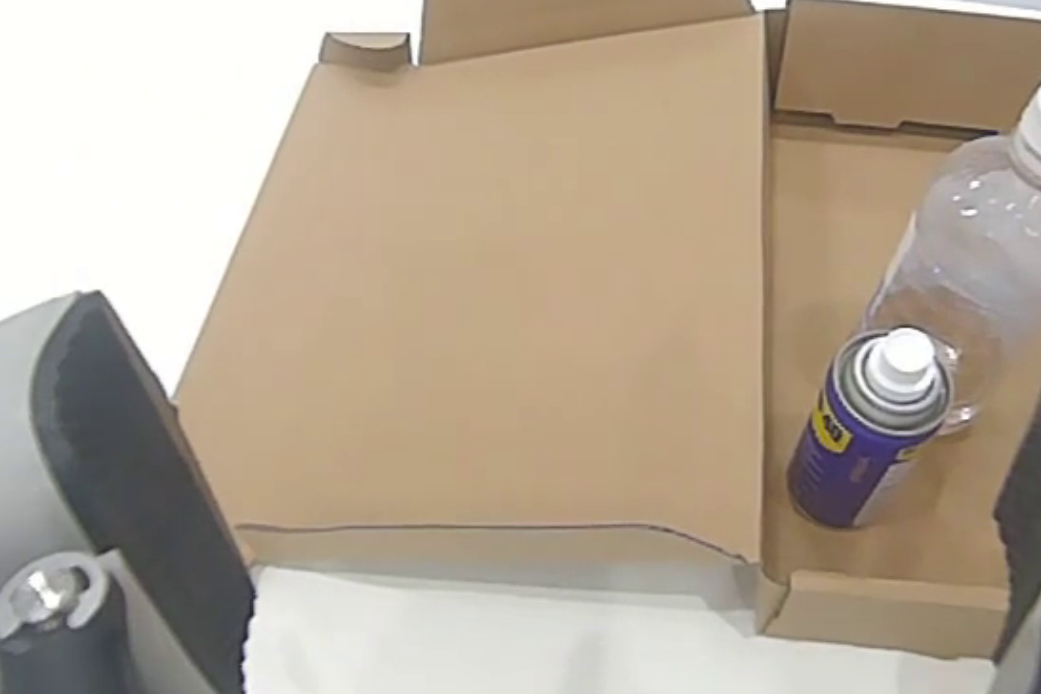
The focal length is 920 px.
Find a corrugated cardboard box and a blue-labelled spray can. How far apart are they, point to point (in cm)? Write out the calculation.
Corrugated cardboard box: at (544, 285), depth ≈ 42.2 cm
Blue-labelled spray can: at (883, 395), depth ≈ 31.9 cm
Difference across the image ≈ 13.0 cm
Depth difference = 42.2 - 31.9 = 10.3 cm
Total distance = √(difference across the image² + depth difference²) = √(13.0² + 10.3²) = 16.6 cm
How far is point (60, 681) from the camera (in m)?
0.07
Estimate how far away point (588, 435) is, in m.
0.37
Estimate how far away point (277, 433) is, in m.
0.41
